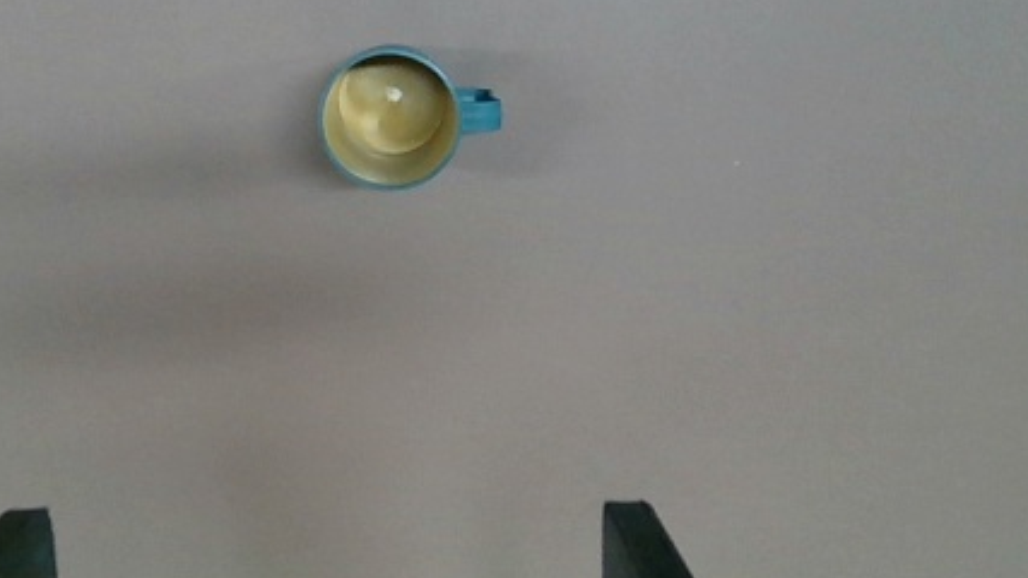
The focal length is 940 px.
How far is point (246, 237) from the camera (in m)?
0.649
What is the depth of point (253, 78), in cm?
62.5
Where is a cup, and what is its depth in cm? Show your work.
Pixel: (393, 119)
Edge pixels: (333, 160), (446, 78)
Apparent size = √((446 − 333)² + (160 − 78)²) = 140 px
Real size ≈ 9.0 cm
Distance = focal length × real size / apparent size = 940 × 9.0 / 140 = 60.4 cm
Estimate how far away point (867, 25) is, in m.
0.604
